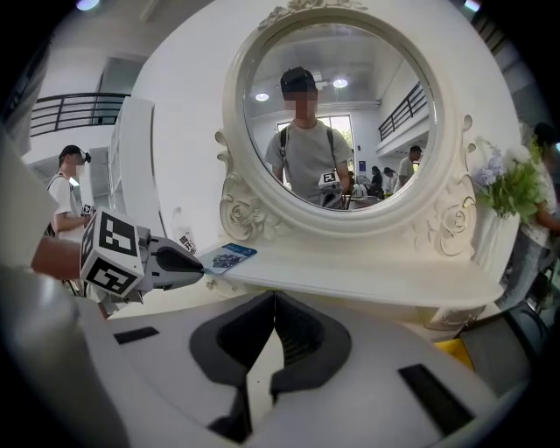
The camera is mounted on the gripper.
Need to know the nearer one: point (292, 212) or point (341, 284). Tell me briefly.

Point (341, 284), I think.

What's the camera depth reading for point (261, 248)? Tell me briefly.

Close to 13.6 inches.

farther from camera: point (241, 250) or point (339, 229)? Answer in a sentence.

My answer is point (241, 250).

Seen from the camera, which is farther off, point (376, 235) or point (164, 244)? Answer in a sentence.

My answer is point (376, 235).

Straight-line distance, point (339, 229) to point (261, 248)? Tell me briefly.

Somewhere around 7.8 inches.

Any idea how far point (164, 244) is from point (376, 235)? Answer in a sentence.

I get 15.7 inches.

